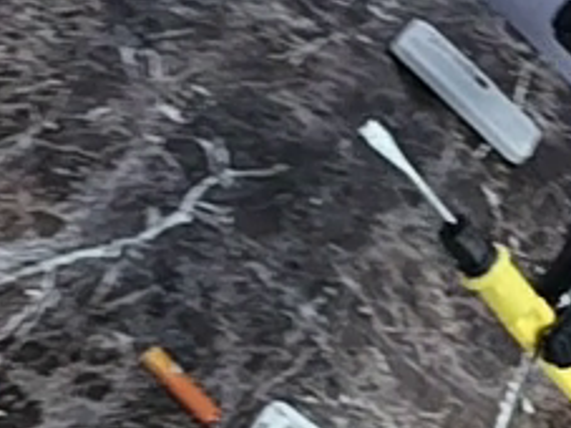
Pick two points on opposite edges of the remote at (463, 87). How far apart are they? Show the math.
Physical size ≈ 13.3 cm
Opposite edges: (404, 31), (532, 152)
Apparent size = sqrt((532 - 404)^2 + (152 - 31)^2) = 176 px
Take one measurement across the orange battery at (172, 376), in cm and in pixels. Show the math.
Physical size ≈ 4.6 cm
Opposite edges: (147, 351), (218, 422)
Apparent size = sqrt((218 - 147)^2 + (422 - 351)^2) = 100 px
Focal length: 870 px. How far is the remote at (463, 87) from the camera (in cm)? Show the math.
Distance = focal length * physical size / apparent size = 870 * 13.3 / 176 = 65.7 cm
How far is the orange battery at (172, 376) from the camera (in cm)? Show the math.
Distance = focal length * physical size / apparent size = 870 * 4.6 / 100 = 40.0 cm
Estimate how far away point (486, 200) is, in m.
0.607
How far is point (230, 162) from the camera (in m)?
0.492
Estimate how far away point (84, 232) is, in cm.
40.9
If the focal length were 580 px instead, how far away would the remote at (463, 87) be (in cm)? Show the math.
Distance = focal length * physical size / apparent size = 580 * 13.3 / 176 = 43.8 cm
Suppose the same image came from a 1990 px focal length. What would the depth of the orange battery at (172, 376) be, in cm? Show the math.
Distance = focal length * physical size / apparent size = 1990 * 4.6 / 100 = 91.5 cm
